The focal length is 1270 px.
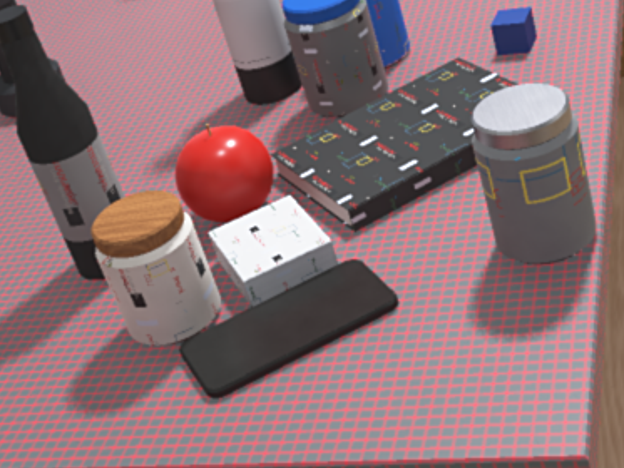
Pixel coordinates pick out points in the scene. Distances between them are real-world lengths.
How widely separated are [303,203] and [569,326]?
294 mm

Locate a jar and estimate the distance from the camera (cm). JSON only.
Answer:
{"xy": [156, 268], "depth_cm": 89.9}

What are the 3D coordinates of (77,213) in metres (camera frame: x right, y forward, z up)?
(-0.187, 1.008, 0.017)

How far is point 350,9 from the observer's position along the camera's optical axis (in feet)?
3.659

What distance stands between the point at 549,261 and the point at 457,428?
164 mm

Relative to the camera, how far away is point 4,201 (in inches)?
47.70

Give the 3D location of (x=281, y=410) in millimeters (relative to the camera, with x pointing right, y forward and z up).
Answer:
(-20, 847, -117)

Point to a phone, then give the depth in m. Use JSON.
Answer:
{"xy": [286, 328], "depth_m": 0.907}

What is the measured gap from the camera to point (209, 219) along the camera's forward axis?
1.048 metres

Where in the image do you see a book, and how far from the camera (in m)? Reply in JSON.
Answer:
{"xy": [392, 146], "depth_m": 1.056}

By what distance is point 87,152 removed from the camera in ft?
3.249

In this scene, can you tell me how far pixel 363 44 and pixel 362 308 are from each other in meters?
0.319

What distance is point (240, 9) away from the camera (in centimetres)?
117.6

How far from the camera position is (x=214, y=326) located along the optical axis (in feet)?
3.057

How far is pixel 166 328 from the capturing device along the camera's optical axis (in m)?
0.926

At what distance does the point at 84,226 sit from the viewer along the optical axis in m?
1.015
